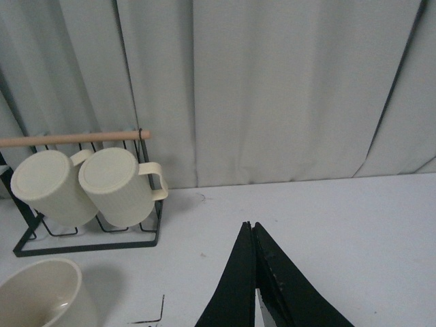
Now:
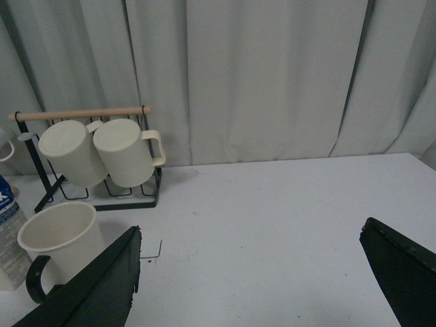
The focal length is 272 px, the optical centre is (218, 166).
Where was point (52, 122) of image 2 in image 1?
[33, 149]
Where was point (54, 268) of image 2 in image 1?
out of view
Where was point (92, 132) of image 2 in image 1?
[78, 165]
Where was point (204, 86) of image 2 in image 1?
[214, 103]
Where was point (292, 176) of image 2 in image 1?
[314, 203]
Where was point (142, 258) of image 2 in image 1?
[140, 322]
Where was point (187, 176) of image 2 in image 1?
[192, 203]
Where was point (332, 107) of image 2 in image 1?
[363, 125]
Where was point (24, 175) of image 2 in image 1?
[5, 199]
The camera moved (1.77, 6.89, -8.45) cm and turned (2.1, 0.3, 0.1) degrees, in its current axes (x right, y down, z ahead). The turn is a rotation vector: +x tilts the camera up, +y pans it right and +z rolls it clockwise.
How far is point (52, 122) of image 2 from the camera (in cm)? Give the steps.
Match in image 1: (33, 149)
Lens distortion: small
With the camera's turn undone = (33, 149) rotated by (-2.1, -0.3, -0.1) degrees = (31, 159)
Shift in y = 159 - 122 = 37 px
Pixels from centre = 159 - 166 = -7 px
Depth = (focal length * move down - pixels from centre * move ahead) / shift = (272 * 6.89 - (-7) * (-8.45)) / 37 = (1874.08 - 59.15) / 37 = 1814.93 / 37 = 49.1 cm
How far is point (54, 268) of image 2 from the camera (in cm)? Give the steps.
Match in image 1: out of view, so can't triangulate
Estimated depth ≈ 33.7 cm
